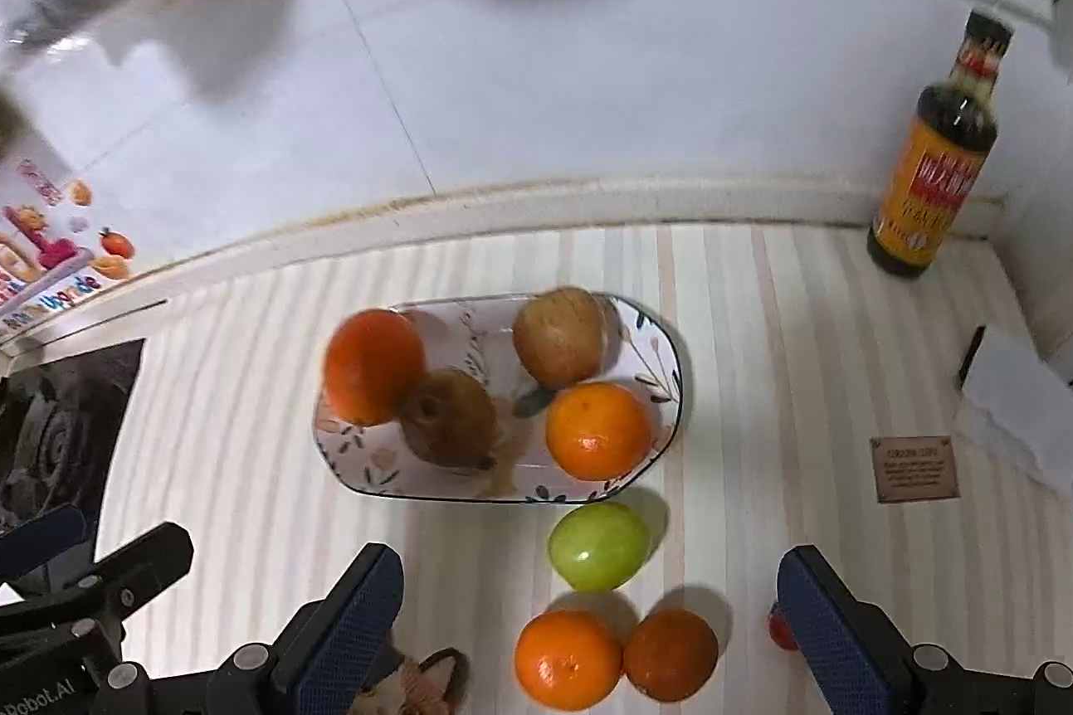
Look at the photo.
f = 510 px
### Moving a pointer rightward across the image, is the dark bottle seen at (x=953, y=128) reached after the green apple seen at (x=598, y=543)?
yes

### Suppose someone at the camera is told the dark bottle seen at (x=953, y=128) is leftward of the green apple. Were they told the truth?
no

